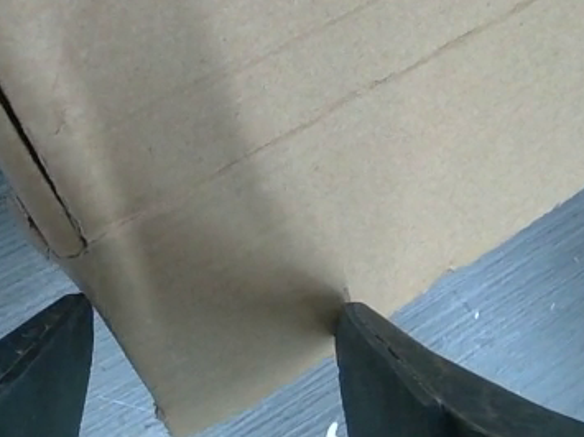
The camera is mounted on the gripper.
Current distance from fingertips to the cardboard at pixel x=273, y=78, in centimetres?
My estimate: 5.6 cm.
